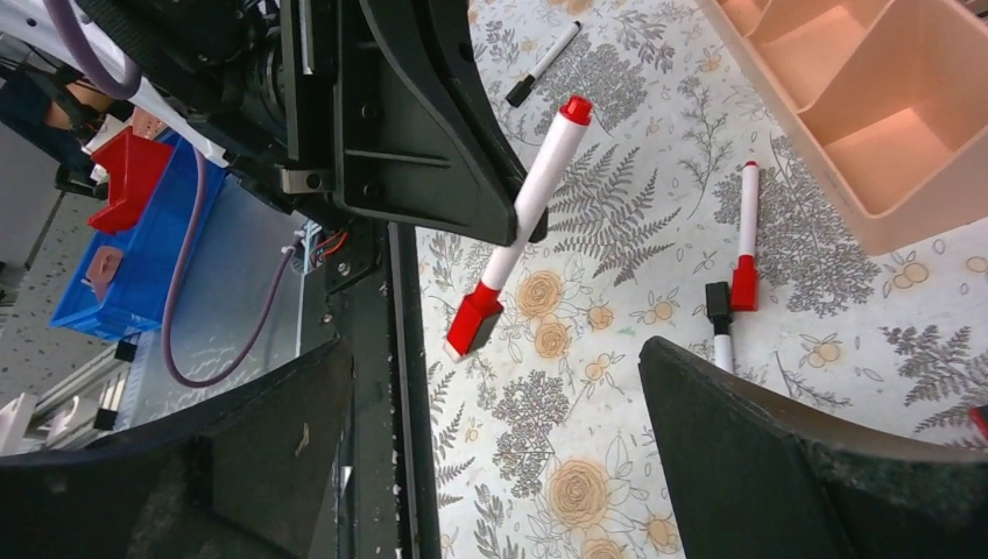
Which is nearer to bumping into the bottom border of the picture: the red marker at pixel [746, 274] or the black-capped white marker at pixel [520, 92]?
the red marker
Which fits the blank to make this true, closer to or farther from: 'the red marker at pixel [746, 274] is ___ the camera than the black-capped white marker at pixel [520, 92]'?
closer to
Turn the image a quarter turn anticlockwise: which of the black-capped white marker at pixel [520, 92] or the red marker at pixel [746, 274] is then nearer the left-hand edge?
the black-capped white marker
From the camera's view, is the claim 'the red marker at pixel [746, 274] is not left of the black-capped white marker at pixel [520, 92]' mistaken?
no
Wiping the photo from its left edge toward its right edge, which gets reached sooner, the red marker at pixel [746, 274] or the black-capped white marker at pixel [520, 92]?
the black-capped white marker
